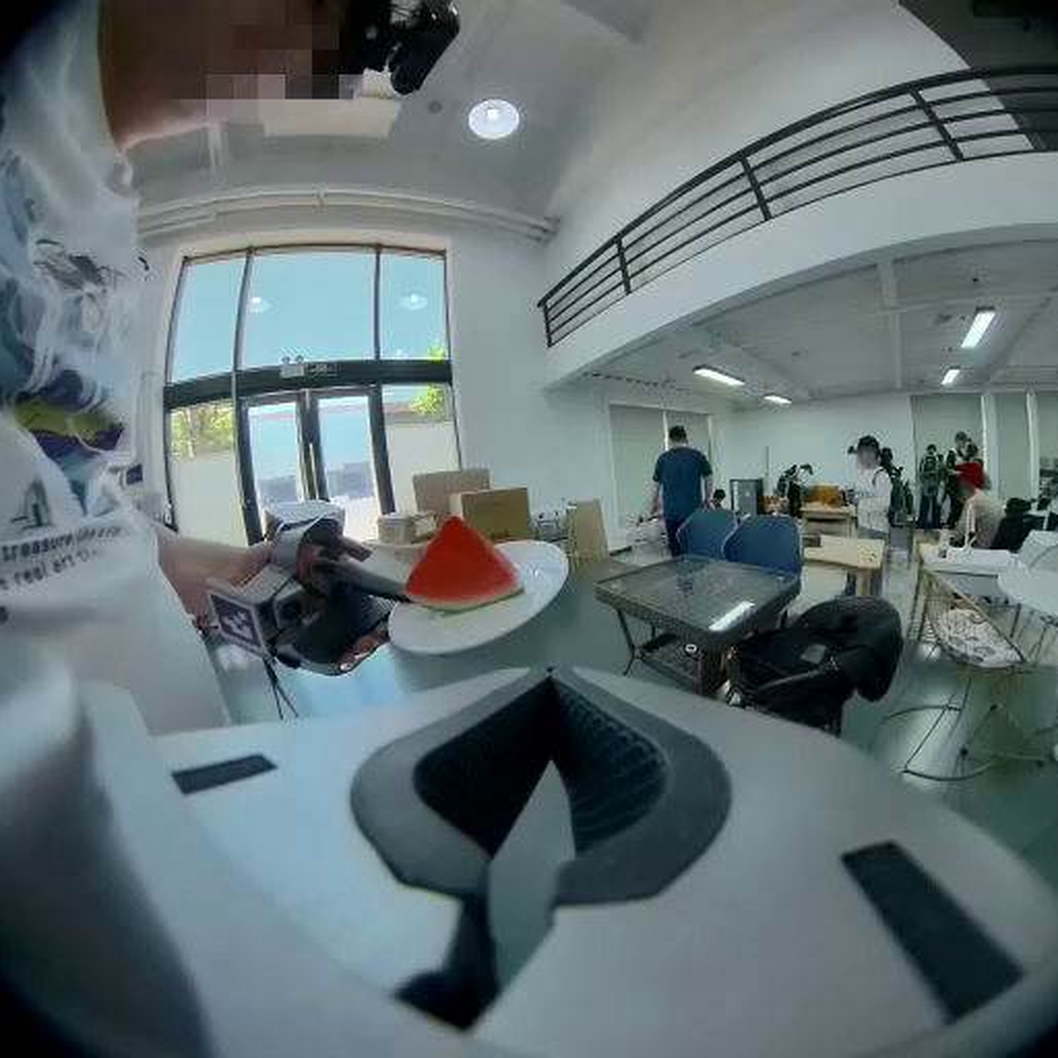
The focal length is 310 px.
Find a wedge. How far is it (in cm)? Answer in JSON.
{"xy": [461, 567], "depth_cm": 22.8}
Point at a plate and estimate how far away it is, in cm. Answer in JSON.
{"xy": [517, 592], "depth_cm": 23.1}
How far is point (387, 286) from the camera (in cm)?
296.8
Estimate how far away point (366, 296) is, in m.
2.86
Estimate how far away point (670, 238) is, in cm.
212.5
